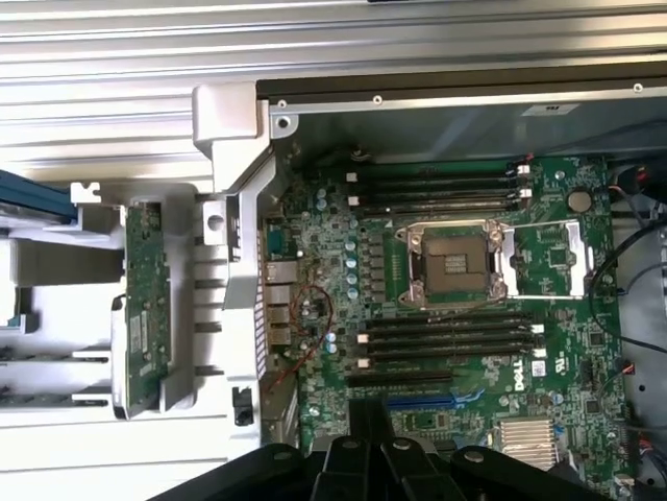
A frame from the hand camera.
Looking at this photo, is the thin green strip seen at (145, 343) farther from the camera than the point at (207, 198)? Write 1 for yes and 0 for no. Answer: 0
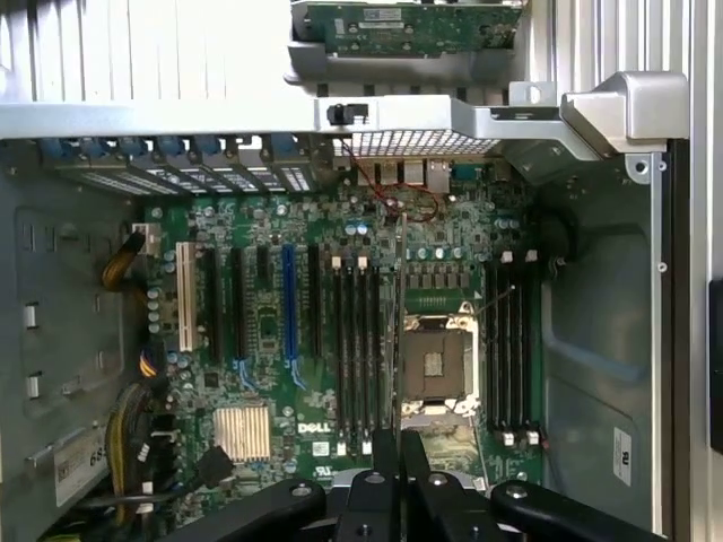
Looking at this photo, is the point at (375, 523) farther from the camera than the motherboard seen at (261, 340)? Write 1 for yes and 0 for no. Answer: 0
